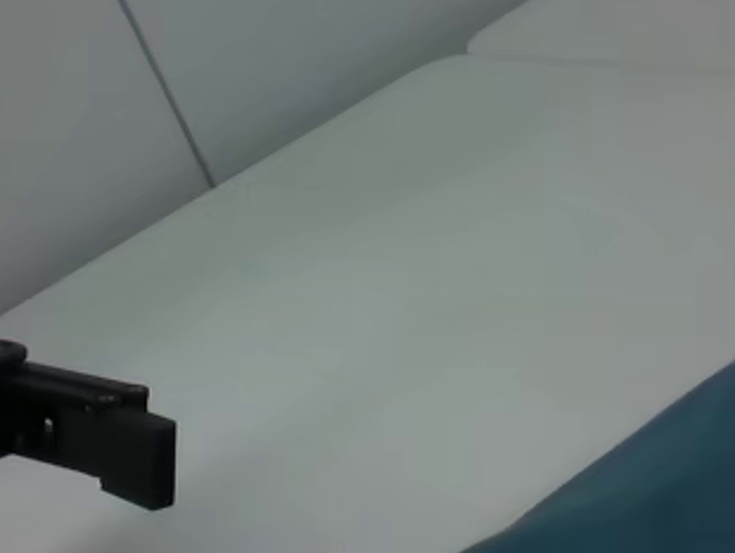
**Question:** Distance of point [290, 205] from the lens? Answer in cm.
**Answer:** 80.0 cm

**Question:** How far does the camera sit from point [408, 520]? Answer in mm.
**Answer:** 472 mm

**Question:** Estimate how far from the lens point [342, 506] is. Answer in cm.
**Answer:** 49.7 cm

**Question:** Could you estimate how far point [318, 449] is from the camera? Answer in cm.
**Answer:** 53.9 cm

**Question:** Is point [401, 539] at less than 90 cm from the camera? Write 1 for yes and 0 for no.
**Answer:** 1

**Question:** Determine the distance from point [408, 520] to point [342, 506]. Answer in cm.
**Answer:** 3.3 cm

